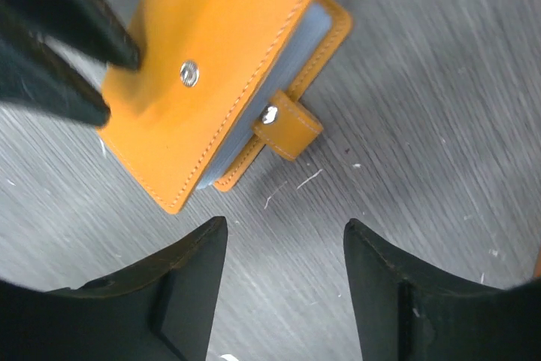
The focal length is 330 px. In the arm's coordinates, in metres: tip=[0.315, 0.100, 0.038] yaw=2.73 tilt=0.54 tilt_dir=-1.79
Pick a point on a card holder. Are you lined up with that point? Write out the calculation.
Card holder: pixel (205, 107)
Where the gripper would land: (288, 202)
Gap right in the picture ≈ -0.025 m
Gap up in the picture ≈ 0.054 m
Picture right, in the arm's axes = (cos(yaw), sin(yaw)) = (cos(2.73), sin(2.73)) = (-0.916, 0.400)
Picture up, in the arm's axes = (-sin(yaw), cos(yaw)) = (-0.400, -0.916)
Move = gap right * picture right + gap up * picture up = -0.025 * (-0.916, 0.400) + 0.054 * (-0.400, -0.916) = (0.001, -0.059) m
Goal = tip + move = (0.315, 0.100) + (0.001, -0.059) = (0.316, 0.041) m
Distance to move = sqrt(0.001^2 + (-0.059)^2) = 0.059 m
Lined up (within 0.02 m)? 0.059 >= 0.02, so no
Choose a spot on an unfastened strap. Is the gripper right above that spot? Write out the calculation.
Unfastened strap: pixel (294, 131)
Where the gripper would land: (288, 202)
Gap right in the picture ≈ 0.005 m
Gap up in the picture ≈ 0.041 m
Picture right, in the arm's axes = (cos(yaw), sin(yaw)) = (cos(2.73), sin(2.73)) = (-0.916, 0.400)
Picture up, in the arm's axes = (-sin(yaw), cos(yaw)) = (-0.400, -0.916)
Move = gap right * picture right + gap up * picture up = 0.005 * (-0.916, 0.400) + 0.041 * (-0.400, -0.916) = (-0.021, -0.036) m
Goal = tip + move = (0.315, 0.100) + (-0.021, -0.036) = (0.294, 0.064) m
Distance to move = sqrt((-0.021)^2 + (-0.036)^2) = 0.042 m
Lined up (within 0.02 m)? 0.042 >= 0.02, so no
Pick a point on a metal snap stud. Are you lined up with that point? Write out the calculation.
Metal snap stud: pixel (190, 73)
Where the gripper would land: (288, 202)
Gap right in the picture ≈ -0.031 m
Gap up in the picture ≈ 0.065 m
Picture right, in the arm's axes = (cos(yaw), sin(yaw)) = (cos(2.73), sin(2.73)) = (-0.916, 0.400)
Picture up, in the arm's axes = (-sin(yaw), cos(yaw)) = (-0.400, -0.916)
Move = gap right * picture right + gap up * picture up = -0.031 * (-0.916, 0.400) + 0.065 * (-0.400, -0.916) = (0.002, -0.072) m
Goal = tip + move = (0.315, 0.100) + (0.002, -0.072) = (0.317, 0.028) m
Distance to move = sqrt(0.002^2 + (-0.072)^2) = 0.072 m
Lined up (within 0.02 m)? 0.072 >= 0.02, so no
